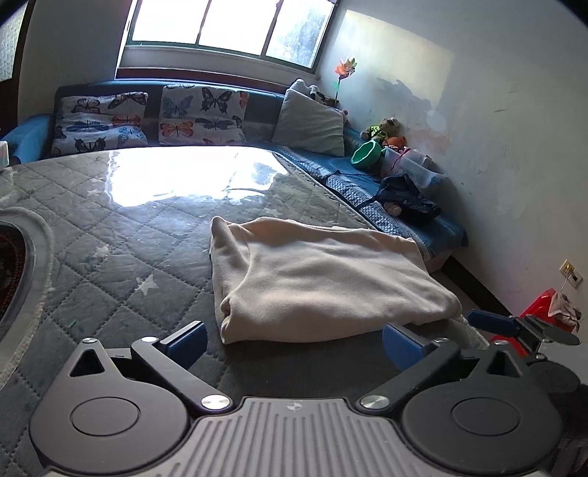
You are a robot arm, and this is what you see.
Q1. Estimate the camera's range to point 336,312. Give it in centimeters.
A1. 22.8 centimeters

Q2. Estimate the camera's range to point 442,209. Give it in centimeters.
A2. 177.9 centimeters

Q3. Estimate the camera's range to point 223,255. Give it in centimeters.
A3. 24.3 centimeters

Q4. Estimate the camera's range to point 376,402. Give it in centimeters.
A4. 6.1 centimeters

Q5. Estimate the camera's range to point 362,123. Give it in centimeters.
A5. 224.9 centimeters

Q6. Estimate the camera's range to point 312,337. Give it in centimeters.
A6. 21.6 centimeters

